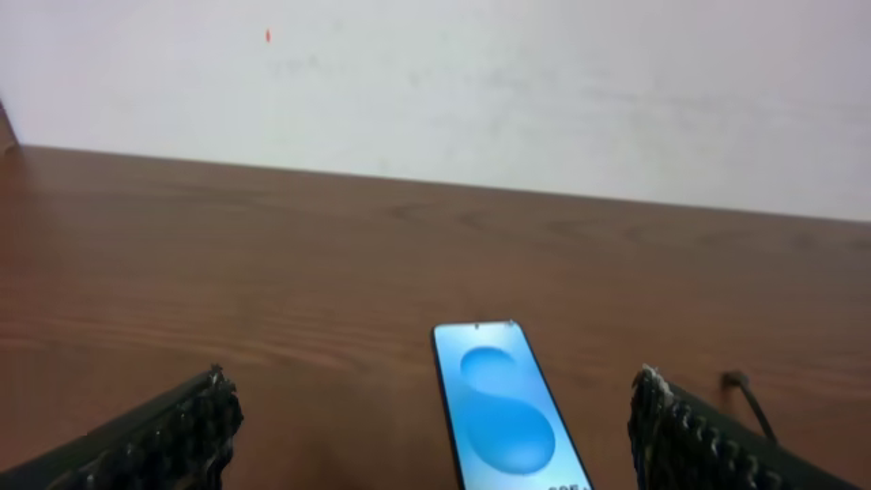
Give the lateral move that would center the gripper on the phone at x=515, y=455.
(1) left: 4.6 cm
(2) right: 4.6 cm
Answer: 2
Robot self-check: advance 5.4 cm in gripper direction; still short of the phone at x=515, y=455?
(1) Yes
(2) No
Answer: 1
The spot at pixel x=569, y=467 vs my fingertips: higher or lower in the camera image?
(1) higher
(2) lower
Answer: 2
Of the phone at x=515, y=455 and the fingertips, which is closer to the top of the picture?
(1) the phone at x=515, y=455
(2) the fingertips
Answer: 2
